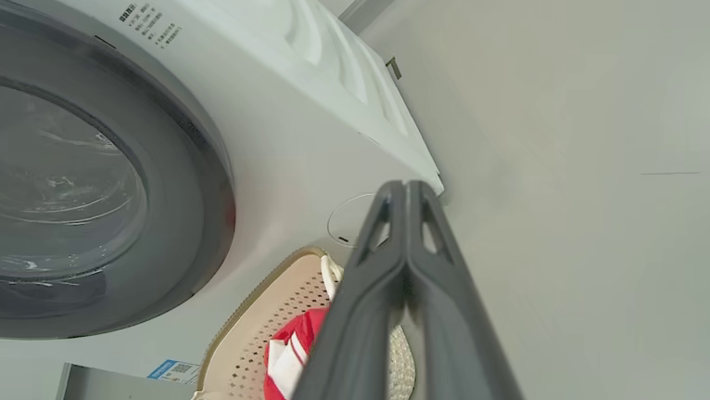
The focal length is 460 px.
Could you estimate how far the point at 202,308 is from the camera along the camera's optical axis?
686 millimetres

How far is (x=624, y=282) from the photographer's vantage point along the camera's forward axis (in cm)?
44.1

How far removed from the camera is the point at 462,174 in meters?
0.659

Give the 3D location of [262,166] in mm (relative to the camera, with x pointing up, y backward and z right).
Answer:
(39, -533, -105)

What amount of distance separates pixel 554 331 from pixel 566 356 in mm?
27

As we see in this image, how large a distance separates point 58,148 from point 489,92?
574 mm

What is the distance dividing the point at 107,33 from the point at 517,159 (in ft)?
1.594

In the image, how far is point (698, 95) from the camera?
1.500 feet

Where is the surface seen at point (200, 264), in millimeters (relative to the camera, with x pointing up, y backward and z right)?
(-74, -566, -182)

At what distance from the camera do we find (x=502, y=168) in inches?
24.04

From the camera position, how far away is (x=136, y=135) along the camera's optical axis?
0.454 m

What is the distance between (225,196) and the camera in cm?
49.7

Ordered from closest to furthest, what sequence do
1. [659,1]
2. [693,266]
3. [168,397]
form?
[693,266], [659,1], [168,397]

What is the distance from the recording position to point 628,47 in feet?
1.788

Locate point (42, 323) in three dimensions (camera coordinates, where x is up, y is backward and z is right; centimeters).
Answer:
(-15.3, -61.1, -39.1)

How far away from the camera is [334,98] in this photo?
1.719 feet

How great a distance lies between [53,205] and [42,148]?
92 millimetres

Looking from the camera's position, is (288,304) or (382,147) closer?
(382,147)

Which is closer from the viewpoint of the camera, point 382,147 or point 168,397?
point 382,147

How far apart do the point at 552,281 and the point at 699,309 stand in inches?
5.45

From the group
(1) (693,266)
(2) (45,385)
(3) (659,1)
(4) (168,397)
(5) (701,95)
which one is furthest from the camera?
(2) (45,385)

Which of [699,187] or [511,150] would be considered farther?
[511,150]

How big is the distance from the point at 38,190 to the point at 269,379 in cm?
37.1
